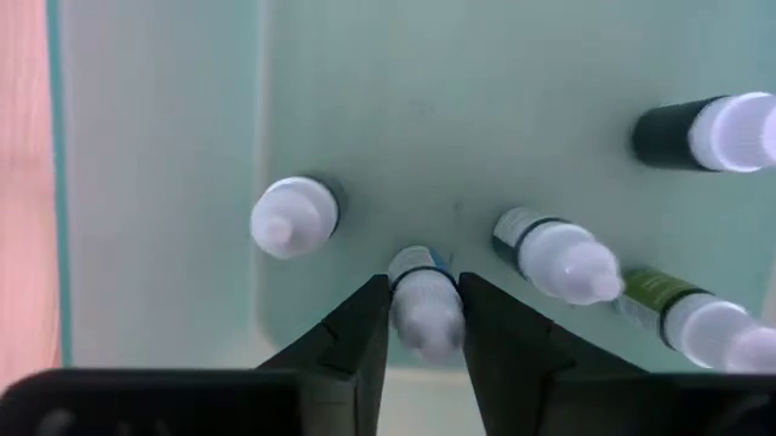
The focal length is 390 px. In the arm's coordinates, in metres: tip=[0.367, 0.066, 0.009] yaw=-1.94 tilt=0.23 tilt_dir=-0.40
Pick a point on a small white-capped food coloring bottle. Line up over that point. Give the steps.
Small white-capped food coloring bottle: pixel (423, 308)
Spot straight below the gripper: (427, 290)
Offset right in the picture ~ -0.003 m
Offset up in the picture ~ 0.005 m, ignoring height (the point only appears below the landing spot because of the viewpoint)
Picture right, in the arm's axes = (cos(yaw), sin(yaw)) = (cos(-1.94), sin(-1.94)) = (-0.361, -0.933)
Picture up, in the arm's axes = (-sin(yaw), cos(yaw)) = (0.933, -0.361)
Move = offset right * picture right + offset up * picture up = -0.003 * (-0.361, -0.933) + 0.005 * (0.933, -0.361) = (0.006, 0.001) m
New position = tip + move = (0.367, 0.066) + (0.006, 0.001) = (0.373, 0.067) m
Length of the move = sqrt(0.006**2 + 0.001**2) = 0.006 m
Lined up before the move (within 0.02 m)? 0.006 < 0.02, so yes
